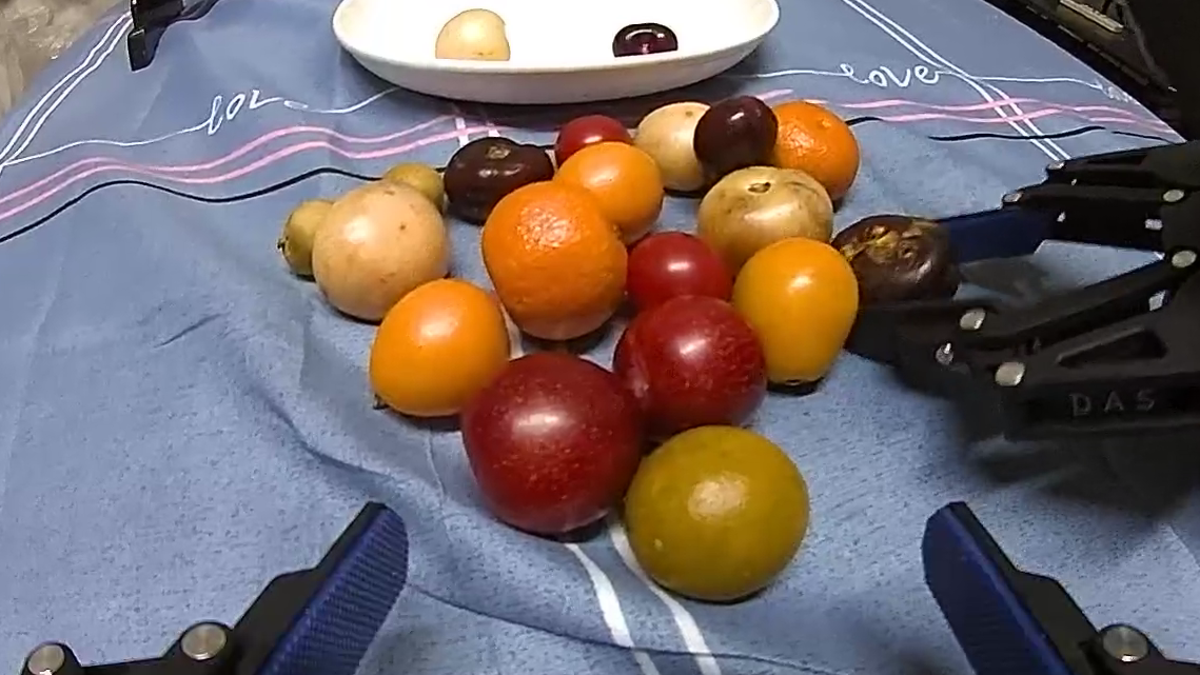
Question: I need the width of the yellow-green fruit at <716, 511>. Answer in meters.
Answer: 0.038

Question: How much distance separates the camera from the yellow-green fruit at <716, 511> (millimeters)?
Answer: 124

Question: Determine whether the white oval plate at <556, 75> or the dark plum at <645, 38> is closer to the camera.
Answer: white oval plate

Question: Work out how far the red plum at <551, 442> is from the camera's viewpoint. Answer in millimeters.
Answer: 131

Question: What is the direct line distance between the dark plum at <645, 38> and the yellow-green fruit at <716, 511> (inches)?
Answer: 9.6

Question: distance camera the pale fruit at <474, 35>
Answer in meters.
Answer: 0.273

